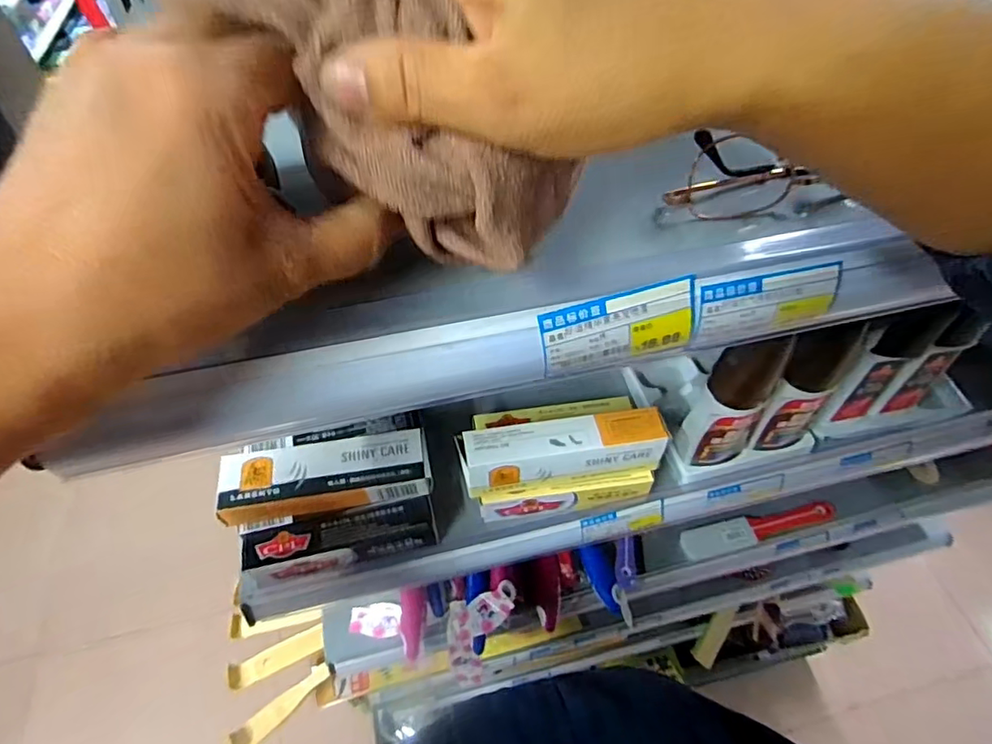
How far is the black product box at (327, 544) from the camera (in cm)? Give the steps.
Opposite edges: (240, 560), (435, 520)
Physical size across the view ≈ 14.3 cm
Size in pixels = √((435 - 240)² + (560 - 520)²) = 199 px
Focal length ≈ 560 px
Depth = focal length · physical size / size in pixels = 560 · 14.3 / 199 = 40.2 cm
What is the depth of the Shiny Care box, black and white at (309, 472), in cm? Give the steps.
Opposite edges: (216, 492), (428, 462)
Physical size across the view ≈ 15.3 cm
Size in pixels = √((428 - 216)² + (492 - 462)²) = 214 px
Depth = focal length · physical size / size in pixels = 560 · 15.3 / 214 = 40.0 cm
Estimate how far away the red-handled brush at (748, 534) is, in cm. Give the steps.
Opposite edges: (680, 549), (836, 510)
Physical size across the view ≈ 19.1 cm
Size in pixels = √((836 - 680)² + (549 - 510)²) = 161 px
Depth = focal length · physical size / size in pixels = 560 · 19.1 / 161 = 66.4 cm
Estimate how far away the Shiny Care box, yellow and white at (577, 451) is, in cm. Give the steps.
Opposite edges: (462, 466), (669, 434)
Physical size across the view ≈ 15.0 cm
Size in pixels = √((669 - 462)² + (466 - 434)²) = 209 px
Depth = focal length · physical size / size in pixels = 560 · 15.0 / 209 = 40.2 cm
